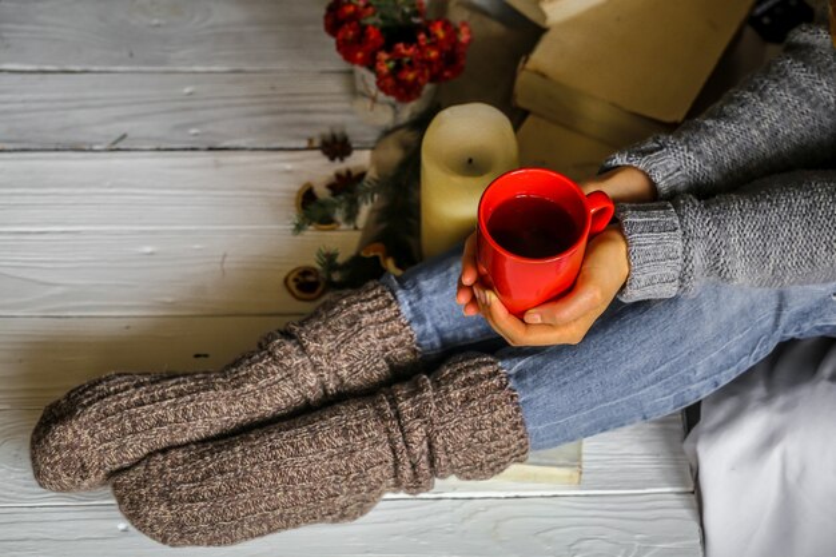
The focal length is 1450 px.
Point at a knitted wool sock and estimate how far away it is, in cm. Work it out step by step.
Pixel: (329, 458)
Edges: (124, 514), (517, 406)
Size in the image = √((517 - 124)² + (514 - 406)²) = 408 px
Physical size ≈ 31.8 cm
Distance = focal length × physical size / size in the image = 1450 × 31.8 / 408 = 113.0 cm
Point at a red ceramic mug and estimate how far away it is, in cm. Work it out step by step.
Pixel: (536, 235)
Edges: (500, 299), (568, 178)
Size in the image = √((568 - 500)² + (299 - 178)²) = 139 px
Physical size ≈ 9.4 cm
Distance = focal length × physical size / size in the image = 1450 × 9.4 / 139 = 98.1 cm
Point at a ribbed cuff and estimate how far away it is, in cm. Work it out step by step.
Pixel: (651, 250)
Edges: (649, 203), (653, 298)
Size in the image = √((653 - 649)² + (298 - 203)²) = 95 px
Physical size ≈ 7.0 cm
Distance = focal length × physical size / size in the image = 1450 × 7.0 / 95 = 106.8 cm
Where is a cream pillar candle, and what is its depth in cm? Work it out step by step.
Pixel: (461, 170)
Edges: (425, 258), (485, 104)
Size in the image = √((485 - 425)² + (258 - 104)²) = 165 px
Physical size ≈ 13.6 cm
Distance = focal length × physical size / size in the image = 1450 × 13.6 / 165 = 119.5 cm
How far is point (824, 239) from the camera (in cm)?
106.1
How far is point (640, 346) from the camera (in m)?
1.14
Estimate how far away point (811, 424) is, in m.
1.14
